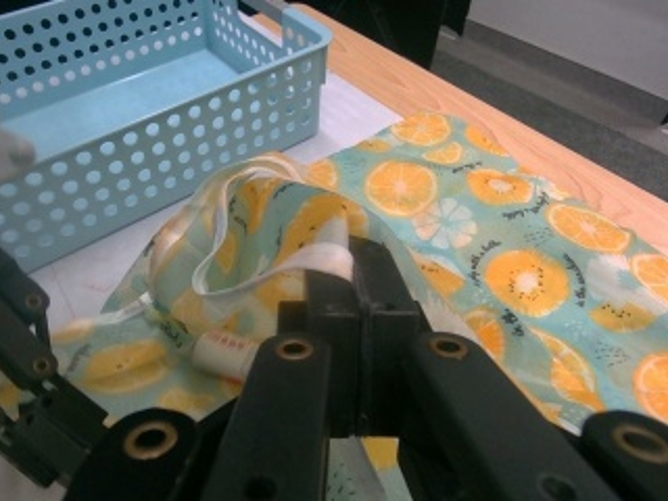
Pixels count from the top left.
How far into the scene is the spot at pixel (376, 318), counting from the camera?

About 0.079 m.

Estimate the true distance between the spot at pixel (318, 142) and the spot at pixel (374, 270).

About 0.295 m.

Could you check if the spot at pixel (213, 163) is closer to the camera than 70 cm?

Yes.

